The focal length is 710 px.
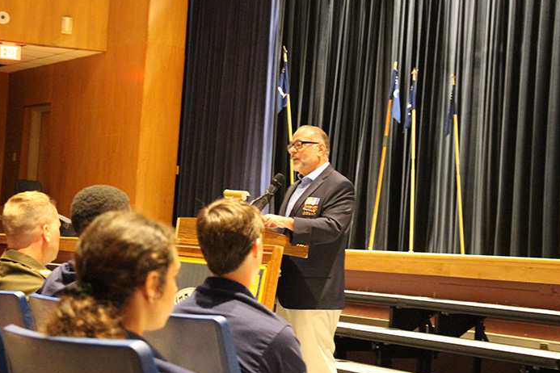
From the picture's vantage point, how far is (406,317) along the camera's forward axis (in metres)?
4.66

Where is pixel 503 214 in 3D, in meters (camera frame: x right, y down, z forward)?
(1.93, 0.24, 6.13)

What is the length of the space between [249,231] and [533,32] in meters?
5.03

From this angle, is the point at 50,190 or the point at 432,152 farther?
the point at 50,190

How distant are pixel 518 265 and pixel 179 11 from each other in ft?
18.5

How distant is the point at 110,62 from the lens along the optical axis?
28.6ft

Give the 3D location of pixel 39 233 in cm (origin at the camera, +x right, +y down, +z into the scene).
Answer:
(-87, 17, 259)

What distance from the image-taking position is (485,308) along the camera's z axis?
4.14 m

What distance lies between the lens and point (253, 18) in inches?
316

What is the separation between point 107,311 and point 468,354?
3114 mm

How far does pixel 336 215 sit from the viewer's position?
3.57 meters

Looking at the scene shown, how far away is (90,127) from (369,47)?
3.78 m

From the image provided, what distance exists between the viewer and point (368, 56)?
7.16 meters

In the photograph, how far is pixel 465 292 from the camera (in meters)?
4.64

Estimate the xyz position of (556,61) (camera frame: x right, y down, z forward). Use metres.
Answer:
(2.28, -1.03, 5.86)

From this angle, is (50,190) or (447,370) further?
(50,190)

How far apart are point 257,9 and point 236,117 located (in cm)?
123

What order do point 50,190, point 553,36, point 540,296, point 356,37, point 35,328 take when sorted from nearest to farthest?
1. point 35,328
2. point 540,296
3. point 553,36
4. point 356,37
5. point 50,190

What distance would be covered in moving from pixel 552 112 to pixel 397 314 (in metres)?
2.37

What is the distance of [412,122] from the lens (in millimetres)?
6427

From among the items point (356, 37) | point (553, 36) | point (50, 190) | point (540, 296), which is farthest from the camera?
point (50, 190)

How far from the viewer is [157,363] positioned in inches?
43.3

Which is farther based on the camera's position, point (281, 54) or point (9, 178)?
point (9, 178)
